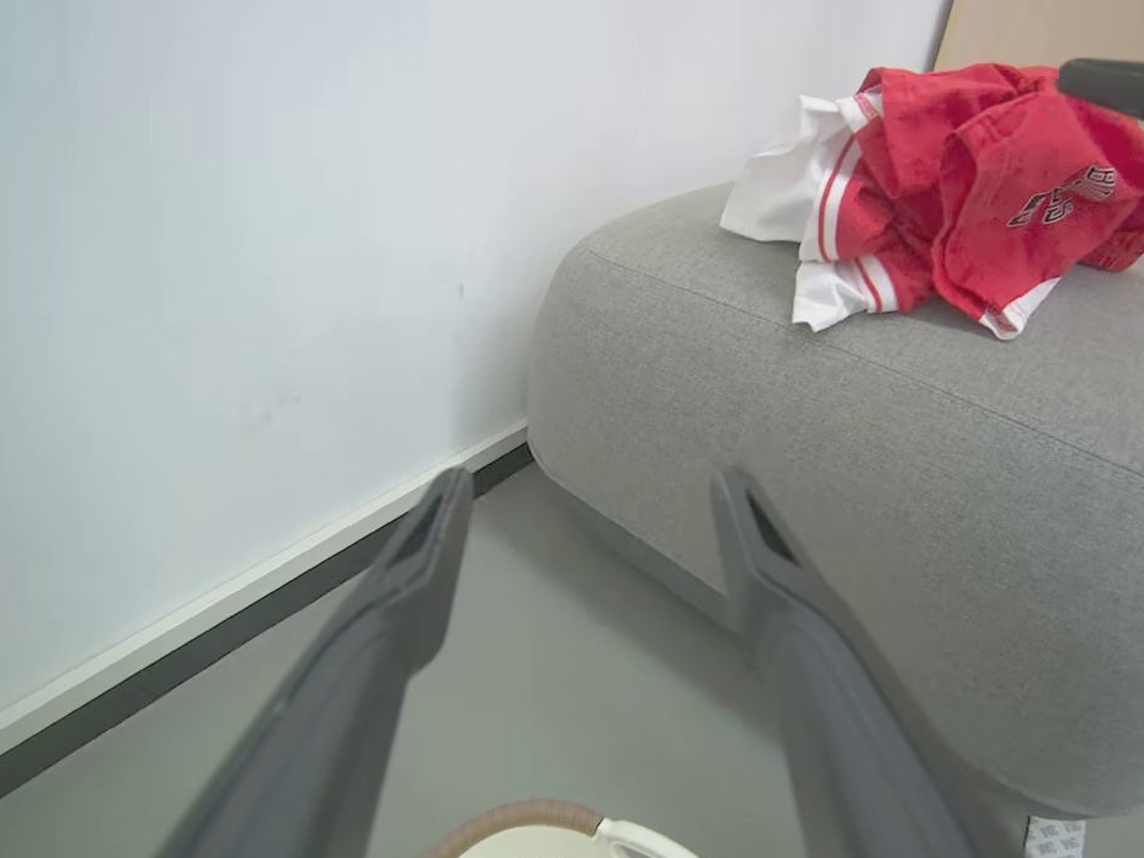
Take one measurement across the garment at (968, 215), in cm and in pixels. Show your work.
True size ≈ 15.0 cm
Edge pixels: (964, 311), (976, 65)
Apparent size = sqrt((976 - 964)^2 + (311 - 65)^2) = 246 px
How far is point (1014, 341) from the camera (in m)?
0.356
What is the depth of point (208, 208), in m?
0.374
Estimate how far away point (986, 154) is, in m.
0.320
